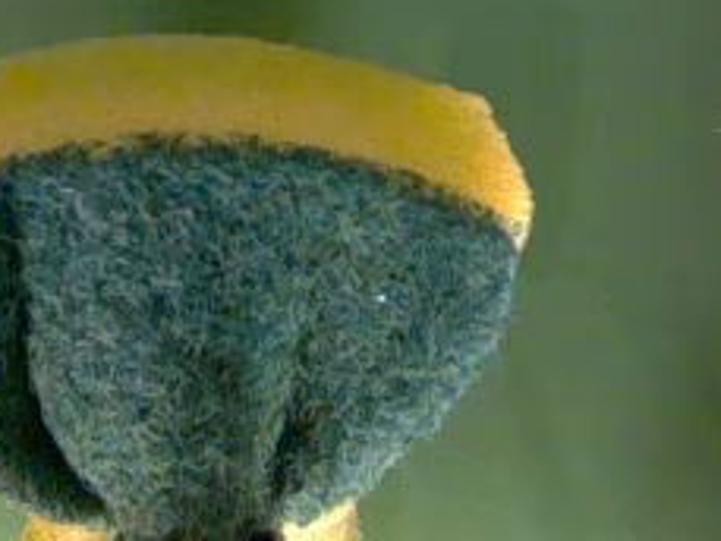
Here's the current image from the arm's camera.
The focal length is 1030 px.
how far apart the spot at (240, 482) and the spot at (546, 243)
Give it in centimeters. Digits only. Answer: 5.4
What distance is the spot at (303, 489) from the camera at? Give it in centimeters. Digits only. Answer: 9.4
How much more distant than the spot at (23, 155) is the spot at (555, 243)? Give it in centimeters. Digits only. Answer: 4.9
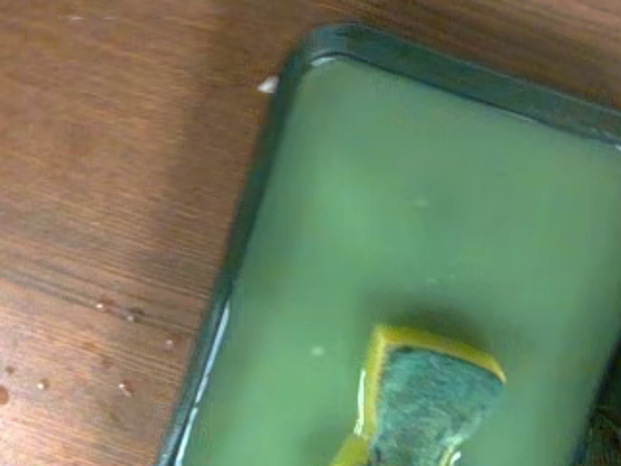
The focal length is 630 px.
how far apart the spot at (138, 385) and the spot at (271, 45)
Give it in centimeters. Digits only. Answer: 16.9
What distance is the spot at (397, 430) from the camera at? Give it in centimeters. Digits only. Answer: 27.0
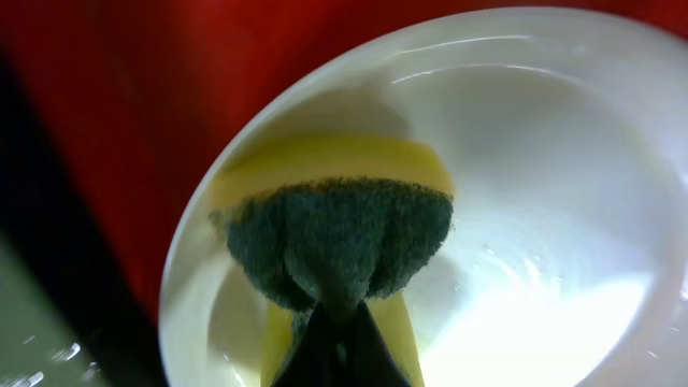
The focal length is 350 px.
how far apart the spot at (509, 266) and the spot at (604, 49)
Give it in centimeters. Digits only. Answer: 6.7
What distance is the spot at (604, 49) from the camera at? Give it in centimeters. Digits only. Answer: 9.0
